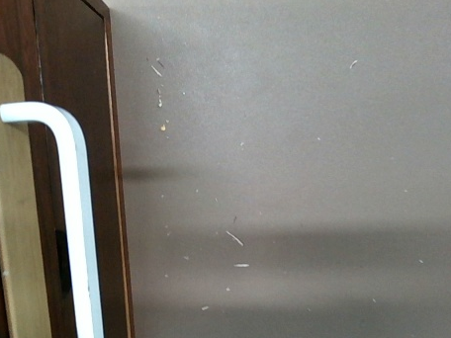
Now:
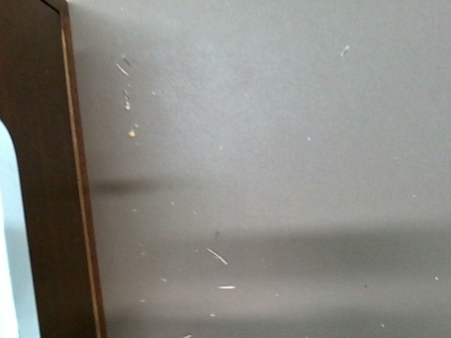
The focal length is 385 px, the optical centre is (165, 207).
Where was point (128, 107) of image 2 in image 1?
[160, 104]
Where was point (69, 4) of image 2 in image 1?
[111, 10]
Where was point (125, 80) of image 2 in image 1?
[158, 80]
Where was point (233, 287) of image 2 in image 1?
[247, 265]
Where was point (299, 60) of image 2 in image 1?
[313, 70]
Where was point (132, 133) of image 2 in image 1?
[163, 128]
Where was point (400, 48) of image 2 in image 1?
[400, 64]
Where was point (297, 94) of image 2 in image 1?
[310, 99]
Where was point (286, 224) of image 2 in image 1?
[295, 212]
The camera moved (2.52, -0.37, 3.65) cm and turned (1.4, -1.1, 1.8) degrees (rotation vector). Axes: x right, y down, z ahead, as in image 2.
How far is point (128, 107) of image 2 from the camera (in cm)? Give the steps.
Match in image 1: (160, 104)
Lens distortion: small
With the camera's turn undone = (160, 104) rotated by (-1.4, 1.1, -1.8) degrees = (164, 114)
Parallax in x = 164 - 128 = 36 px
Pixels from centre = 164 - 165 = -1 px
Depth = (focal length * move right - pixels from centre * move ahead) / parallax = (385 * 2.52 - (-1) * 3.65) / 36 = (970.2 - (-3.65)) / 36 = 973.85 / 36 = 27.1 cm
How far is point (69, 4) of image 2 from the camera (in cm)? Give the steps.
Match in image 1: (111, 10)
Lens distortion: small
With the camera's turn undone = (111, 10) rotated by (-1.4, 1.1, -1.8) degrees = (113, 24)
Parallax in x = 113 - 69 = 44 px
Pixels from centre = 113 - 165 = -52 px
Depth = (focal length * move right - pixels from centre * move ahead) / parallax = (385 * 2.52 - (-52) * 3.65) / 44 = (970.2 - (-189.8)) / 44 = 1160 / 44 = 26.4 cm
